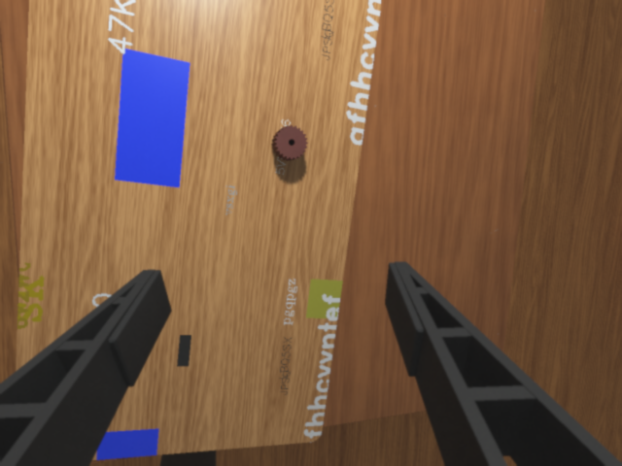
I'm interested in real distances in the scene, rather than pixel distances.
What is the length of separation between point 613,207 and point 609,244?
143 mm

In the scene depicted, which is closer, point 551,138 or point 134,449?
point 134,449

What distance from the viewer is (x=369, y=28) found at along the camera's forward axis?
0.340m

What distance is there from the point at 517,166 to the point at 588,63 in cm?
116.1

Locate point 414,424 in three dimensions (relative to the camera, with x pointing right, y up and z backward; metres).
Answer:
(0.361, -0.669, -1.190)

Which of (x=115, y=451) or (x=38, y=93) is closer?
(x=38, y=93)

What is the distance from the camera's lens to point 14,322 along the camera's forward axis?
2.705ft

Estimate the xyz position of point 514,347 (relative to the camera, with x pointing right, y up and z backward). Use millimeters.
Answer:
(755, -423, -1266)

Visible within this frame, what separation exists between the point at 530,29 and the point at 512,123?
106 mm

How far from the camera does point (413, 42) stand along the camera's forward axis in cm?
35.5

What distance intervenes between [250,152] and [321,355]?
22.8 centimetres

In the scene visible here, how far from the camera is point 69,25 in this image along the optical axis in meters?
0.274

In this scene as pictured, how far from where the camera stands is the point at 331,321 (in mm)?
372

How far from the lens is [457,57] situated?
1.217ft

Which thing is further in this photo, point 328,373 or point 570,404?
point 570,404

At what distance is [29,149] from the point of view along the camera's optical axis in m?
0.278

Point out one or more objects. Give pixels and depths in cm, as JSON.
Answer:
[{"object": "gear", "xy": [294, 141], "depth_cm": 31.4}]

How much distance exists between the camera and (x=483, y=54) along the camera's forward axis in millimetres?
379
